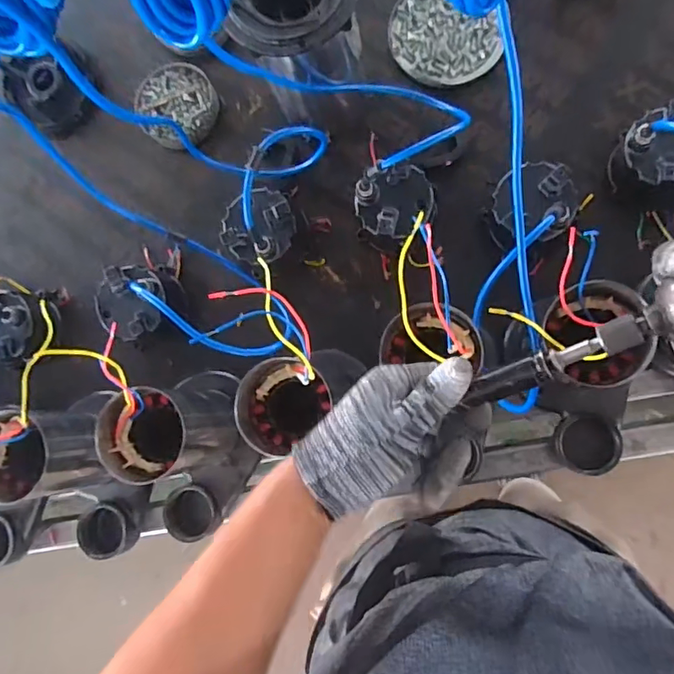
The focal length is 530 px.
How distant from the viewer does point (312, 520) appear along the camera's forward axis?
35.3cm

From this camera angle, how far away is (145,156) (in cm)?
76.1

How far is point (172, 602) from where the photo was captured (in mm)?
333

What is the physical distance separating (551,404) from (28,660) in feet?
5.750

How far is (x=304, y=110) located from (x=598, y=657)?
24.45 inches

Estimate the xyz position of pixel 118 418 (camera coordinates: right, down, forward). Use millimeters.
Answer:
(-218, 83, 544)

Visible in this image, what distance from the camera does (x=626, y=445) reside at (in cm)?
57.7

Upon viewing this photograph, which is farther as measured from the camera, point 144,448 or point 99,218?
point 99,218

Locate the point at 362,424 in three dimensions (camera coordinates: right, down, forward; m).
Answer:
(0.017, 0.056, 0.334)

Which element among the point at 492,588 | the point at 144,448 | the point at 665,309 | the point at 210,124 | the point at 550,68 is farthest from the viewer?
the point at 210,124

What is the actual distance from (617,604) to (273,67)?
0.597 meters

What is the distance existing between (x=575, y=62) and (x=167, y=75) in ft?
1.704

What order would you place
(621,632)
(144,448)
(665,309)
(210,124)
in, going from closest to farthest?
(665,309), (621,632), (144,448), (210,124)

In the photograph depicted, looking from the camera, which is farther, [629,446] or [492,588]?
[629,446]

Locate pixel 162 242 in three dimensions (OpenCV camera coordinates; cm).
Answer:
(-22.9, -12.5, 72.3)

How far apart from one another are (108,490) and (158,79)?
0.540 metres

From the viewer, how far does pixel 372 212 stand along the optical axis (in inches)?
23.81

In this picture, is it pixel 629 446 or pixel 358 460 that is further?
pixel 629 446

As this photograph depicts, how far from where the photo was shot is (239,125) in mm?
720

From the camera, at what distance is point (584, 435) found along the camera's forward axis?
0.558 m

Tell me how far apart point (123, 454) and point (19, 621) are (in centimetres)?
142.8

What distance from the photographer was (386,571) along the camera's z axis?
17.21 inches

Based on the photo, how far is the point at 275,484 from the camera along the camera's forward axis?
34.6 cm
